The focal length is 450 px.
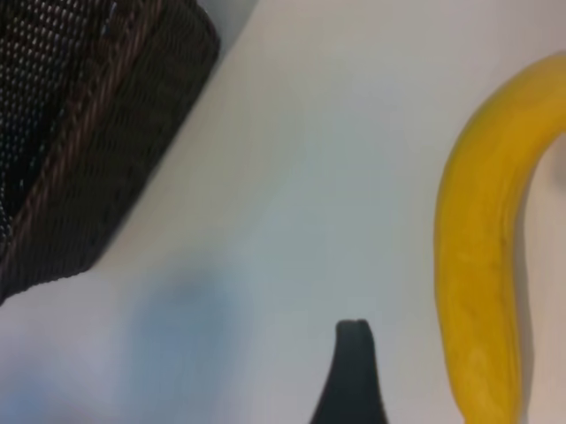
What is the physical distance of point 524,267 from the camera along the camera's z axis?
234 millimetres

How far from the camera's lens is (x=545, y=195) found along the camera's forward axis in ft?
0.770

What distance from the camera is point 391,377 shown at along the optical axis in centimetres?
25.2

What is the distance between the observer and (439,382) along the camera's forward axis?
23.9 cm

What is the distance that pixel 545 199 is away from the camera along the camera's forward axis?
235 mm
